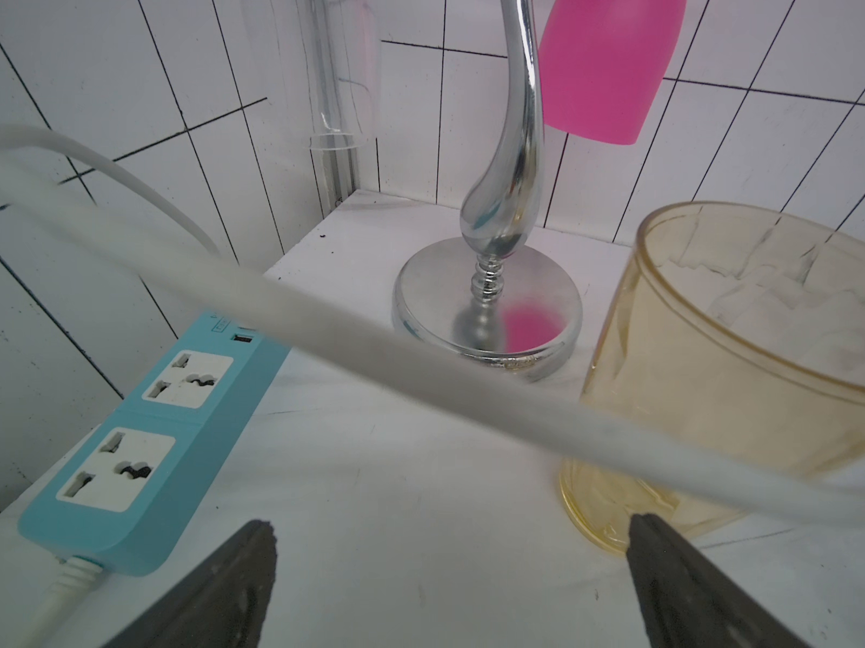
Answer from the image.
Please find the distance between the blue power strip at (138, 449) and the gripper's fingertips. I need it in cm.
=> I estimate 15.7 cm.
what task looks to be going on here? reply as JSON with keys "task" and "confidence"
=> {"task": "unclear; gripper is open over a white tabletop and holding nothing visible", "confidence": "low"}
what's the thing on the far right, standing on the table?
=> translucent amber cup-like container
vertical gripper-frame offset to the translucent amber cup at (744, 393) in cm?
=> 3.9 cm up in the wrist view.
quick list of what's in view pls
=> power strip, white cable, chrome stand, pink cup-like item, clear tube-like item, amber container, gripper fingers
